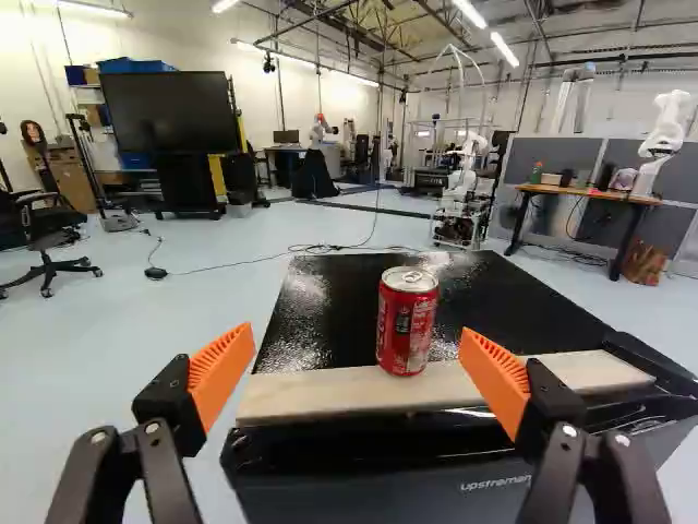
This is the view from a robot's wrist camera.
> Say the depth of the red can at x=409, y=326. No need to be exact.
About 24 centimeters.
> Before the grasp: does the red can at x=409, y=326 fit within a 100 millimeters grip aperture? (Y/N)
Y.
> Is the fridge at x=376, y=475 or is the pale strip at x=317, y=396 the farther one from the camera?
The pale strip.
